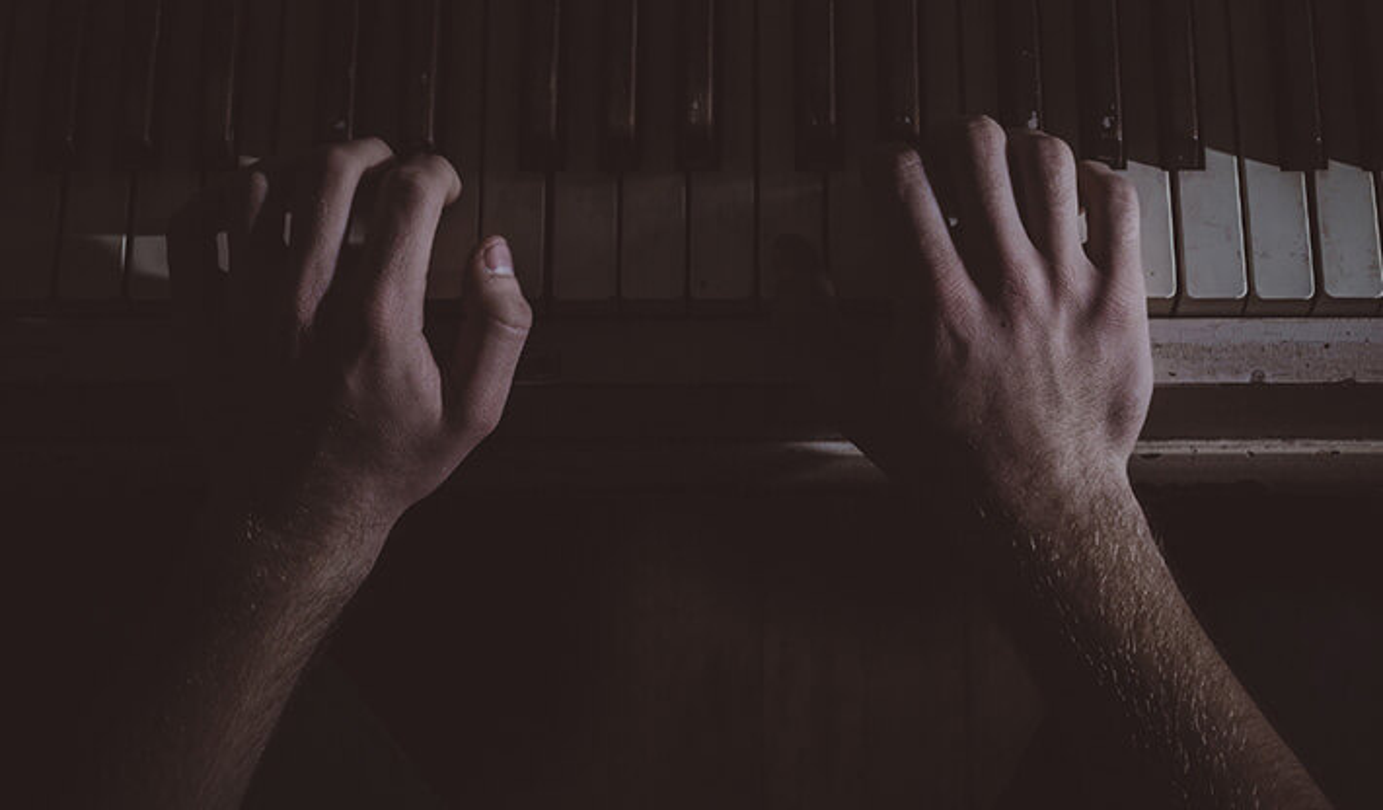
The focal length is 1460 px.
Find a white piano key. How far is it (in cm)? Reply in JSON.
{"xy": [1212, 238], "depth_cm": 45.7}
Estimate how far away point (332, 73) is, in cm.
45.8
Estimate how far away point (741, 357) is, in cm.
45.9
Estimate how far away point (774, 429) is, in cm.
50.1
